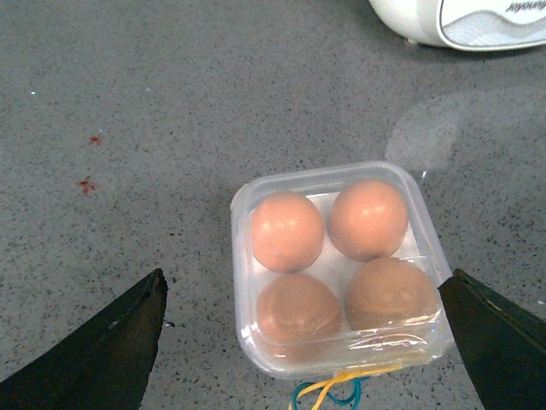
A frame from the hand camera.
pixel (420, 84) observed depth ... 0.297 metres
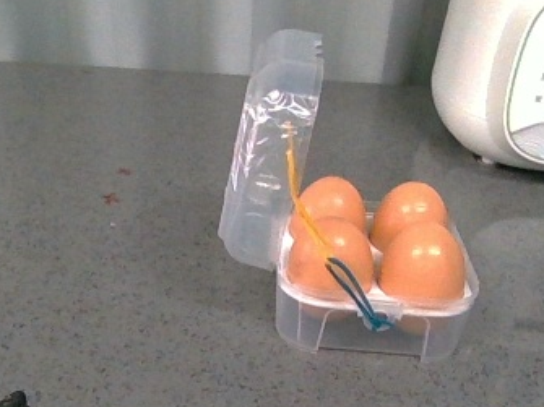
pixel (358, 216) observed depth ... 0.354 metres
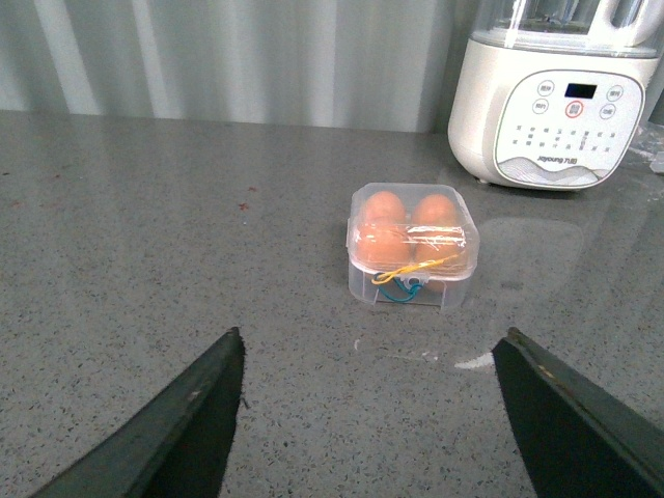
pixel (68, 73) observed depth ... 0.715 metres
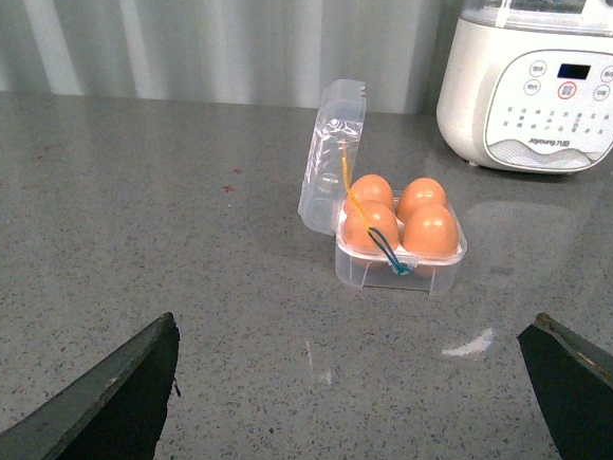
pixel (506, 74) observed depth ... 0.450 metres
